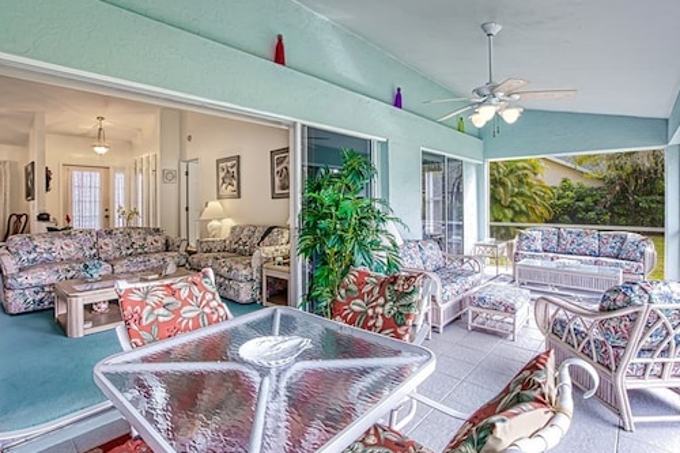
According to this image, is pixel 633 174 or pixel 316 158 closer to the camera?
pixel 316 158

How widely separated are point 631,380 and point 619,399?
0.13 metres

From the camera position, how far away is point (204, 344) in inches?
63.2

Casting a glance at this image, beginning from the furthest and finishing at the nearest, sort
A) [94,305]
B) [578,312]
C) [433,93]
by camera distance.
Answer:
[433,93] > [94,305] > [578,312]

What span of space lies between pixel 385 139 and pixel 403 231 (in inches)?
45.6

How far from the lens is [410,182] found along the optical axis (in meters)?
4.76

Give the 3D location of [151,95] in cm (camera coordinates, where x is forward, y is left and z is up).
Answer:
(247, 127, 88)

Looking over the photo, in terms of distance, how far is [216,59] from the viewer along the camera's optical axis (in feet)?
8.84

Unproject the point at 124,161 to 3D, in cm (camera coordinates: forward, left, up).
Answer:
(882, 518, 158)

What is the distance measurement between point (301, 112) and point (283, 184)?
2.16 metres

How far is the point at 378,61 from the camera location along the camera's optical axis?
4.43m

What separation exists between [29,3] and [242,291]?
331 cm

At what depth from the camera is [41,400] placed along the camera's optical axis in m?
2.31

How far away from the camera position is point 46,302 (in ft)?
13.8

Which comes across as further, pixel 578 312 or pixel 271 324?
pixel 578 312

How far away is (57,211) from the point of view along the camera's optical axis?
8288 mm

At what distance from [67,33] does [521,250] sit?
254 inches

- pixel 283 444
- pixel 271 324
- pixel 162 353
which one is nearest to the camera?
pixel 283 444

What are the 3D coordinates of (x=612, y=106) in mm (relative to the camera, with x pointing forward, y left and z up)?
(5369, -3868, 1709)

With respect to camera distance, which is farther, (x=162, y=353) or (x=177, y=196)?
(x=177, y=196)

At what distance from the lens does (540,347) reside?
3376 mm

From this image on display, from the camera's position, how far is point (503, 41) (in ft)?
11.9

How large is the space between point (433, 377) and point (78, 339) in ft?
10.1
